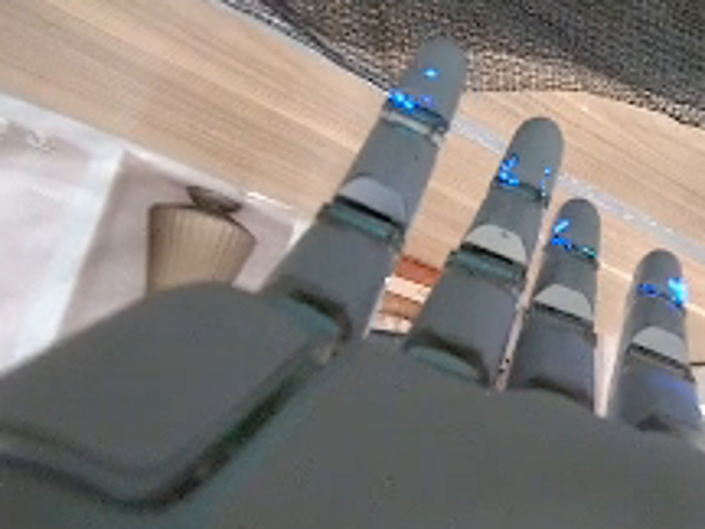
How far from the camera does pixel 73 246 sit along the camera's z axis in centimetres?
59.3

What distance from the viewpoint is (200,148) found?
589mm

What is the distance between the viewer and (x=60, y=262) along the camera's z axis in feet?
1.934

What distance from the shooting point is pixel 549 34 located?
279 millimetres

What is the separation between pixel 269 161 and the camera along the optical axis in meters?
0.578

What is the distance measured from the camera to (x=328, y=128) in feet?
1.631

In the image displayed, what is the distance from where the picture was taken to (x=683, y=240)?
0.485 meters
